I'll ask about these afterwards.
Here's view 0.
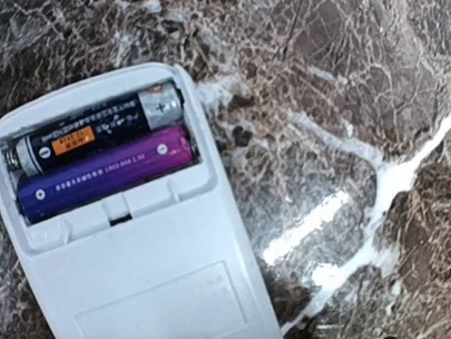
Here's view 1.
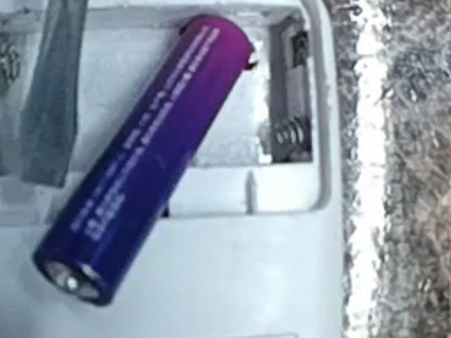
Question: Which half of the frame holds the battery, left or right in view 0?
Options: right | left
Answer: left

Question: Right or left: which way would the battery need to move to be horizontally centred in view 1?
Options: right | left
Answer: right

